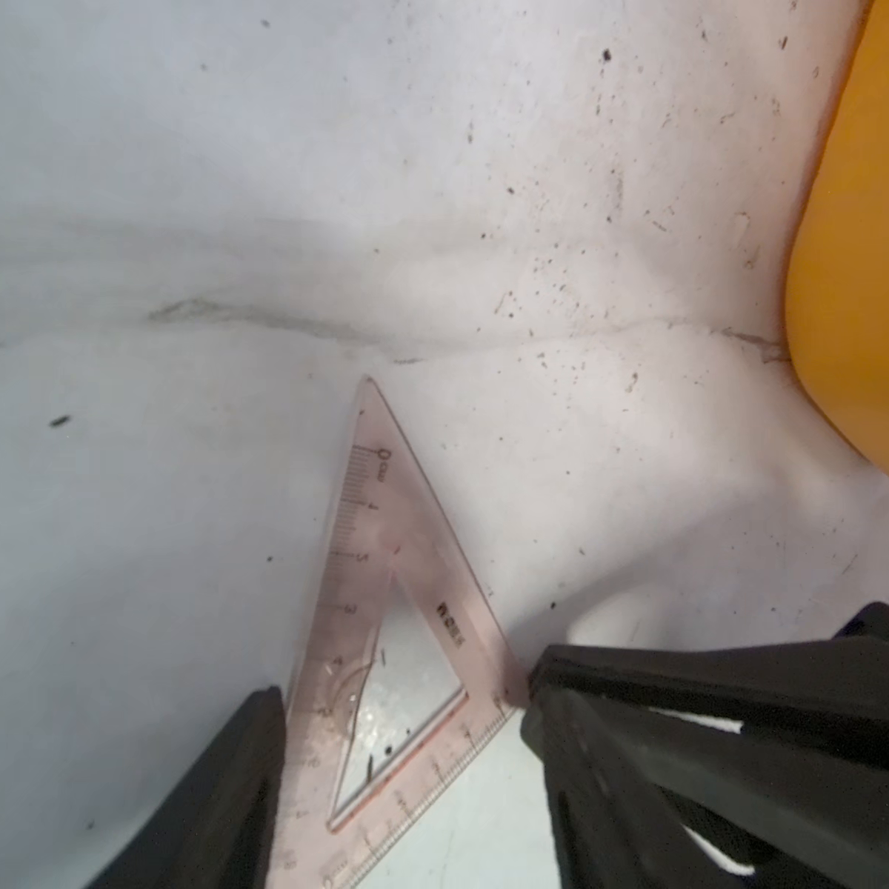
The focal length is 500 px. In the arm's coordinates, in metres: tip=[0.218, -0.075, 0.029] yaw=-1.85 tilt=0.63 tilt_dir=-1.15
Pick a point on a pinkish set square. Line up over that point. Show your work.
Pinkish set square: pixel (413, 570)
Spot straight below the gripper: (383, 676)
Offset right in the image ≈ 0.007 m
Offset up in the image ≈ 0.022 m
Image right, in the arm's axes = (cos(yaw), sin(yaw)) = (cos(-1.85), sin(-1.85)) = (-0.276, -0.961)
Image up, in the arm's axes = (-sin(yaw), cos(yaw)) = (0.961, -0.276)
Move = offset right × image right + offset up × image up = 0.007 × (-0.276, -0.961) + 0.022 × (0.961, -0.276) = (0.019, -0.013) m
New position = tip + move = (0.218, -0.075) + (0.019, -0.013) = (0.237, -0.088) m
Distance to move = √(0.019² + (-0.013)²) = 0.023 m
Lined up to begin with (within 0.02 m)? 0.023 ≥ 0.02, so no
